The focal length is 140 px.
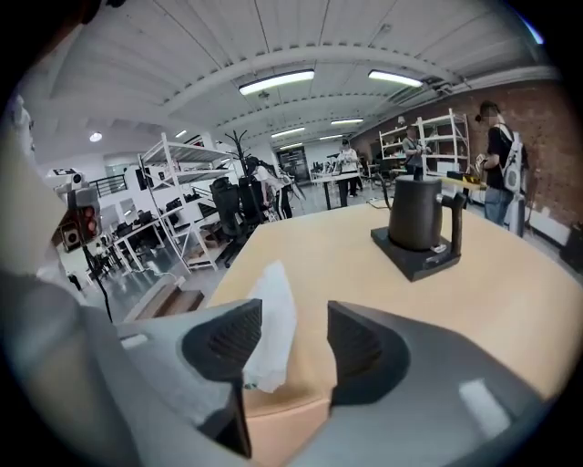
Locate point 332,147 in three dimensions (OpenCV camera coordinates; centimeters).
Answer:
(174.9, -375.6, 541.6)

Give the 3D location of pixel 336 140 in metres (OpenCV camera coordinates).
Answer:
(1.961, -4.059, 5.323)

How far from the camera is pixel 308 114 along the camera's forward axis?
11.780 ft

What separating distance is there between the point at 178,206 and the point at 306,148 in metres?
5.50

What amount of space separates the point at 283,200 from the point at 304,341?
2225mm

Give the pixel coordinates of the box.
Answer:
(285, 415)

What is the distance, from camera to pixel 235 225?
5.766ft

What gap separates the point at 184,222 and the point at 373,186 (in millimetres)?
7426

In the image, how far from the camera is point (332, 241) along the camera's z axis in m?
0.42

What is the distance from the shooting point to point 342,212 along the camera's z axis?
2.117 ft

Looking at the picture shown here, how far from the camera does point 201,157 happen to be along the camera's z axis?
2252 mm

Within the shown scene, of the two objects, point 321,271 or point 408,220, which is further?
point 321,271

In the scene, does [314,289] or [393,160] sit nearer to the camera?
[314,289]

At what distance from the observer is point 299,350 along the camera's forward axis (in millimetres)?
162

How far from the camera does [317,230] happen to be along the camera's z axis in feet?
1.71

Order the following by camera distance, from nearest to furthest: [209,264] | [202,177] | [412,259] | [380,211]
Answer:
1. [412,259]
2. [380,211]
3. [209,264]
4. [202,177]

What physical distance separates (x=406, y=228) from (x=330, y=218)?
1.237 feet

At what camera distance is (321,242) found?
43.6 cm

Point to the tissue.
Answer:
(271, 319)
